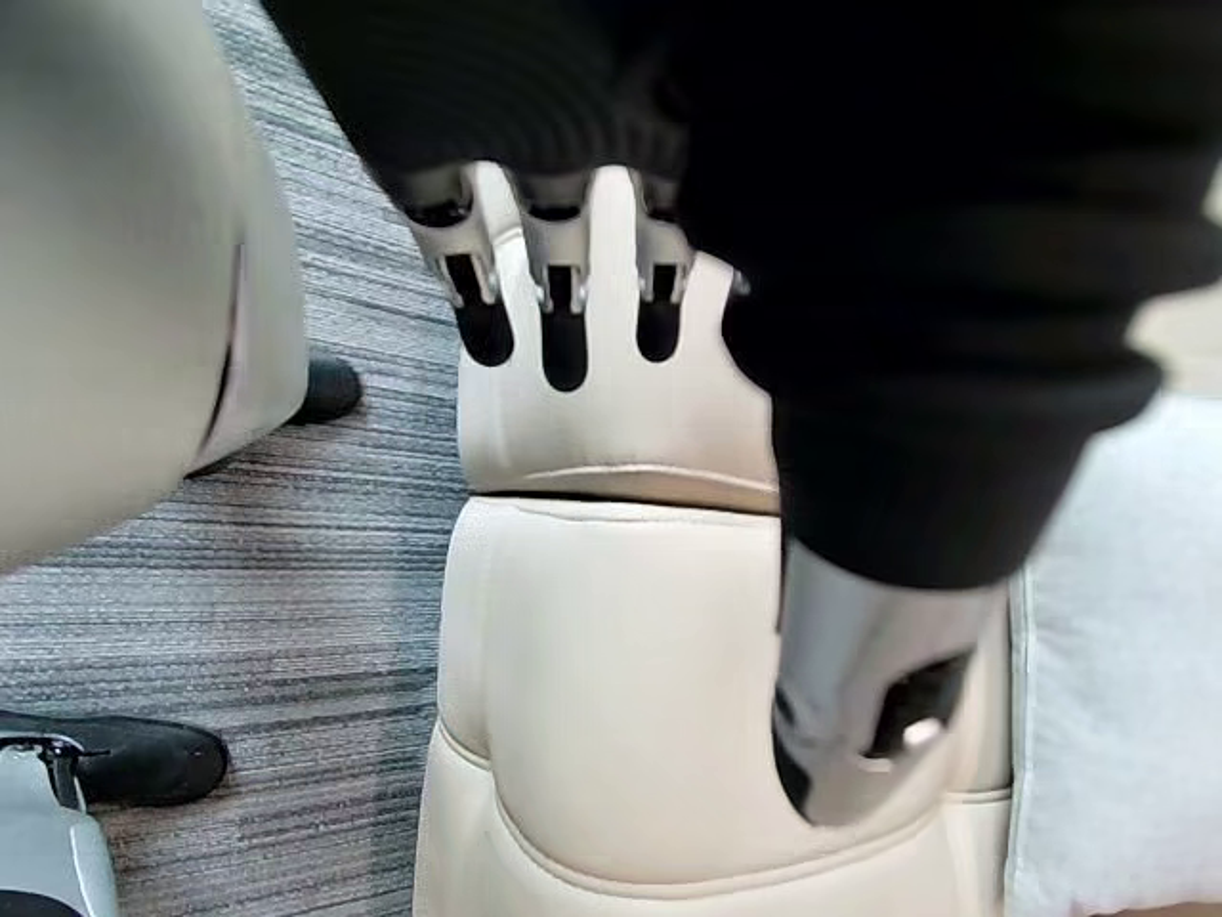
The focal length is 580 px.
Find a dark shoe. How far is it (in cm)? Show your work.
Position in the image: (142, 763)
Edge pixels: (111, 802), (115, 716)
Apparent size = √((115 − 111)² + (802 − 716)²) = 86 px
Physical size ≈ 6.6 cm
Distance from the camera = focal length × physical size / apparent size = 580 × 6.6 / 86 = 44.5 cm
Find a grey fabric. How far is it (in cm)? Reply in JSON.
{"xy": [260, 610], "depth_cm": 52.3}
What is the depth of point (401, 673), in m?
0.579
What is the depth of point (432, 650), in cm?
59.6
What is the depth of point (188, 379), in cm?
16.8
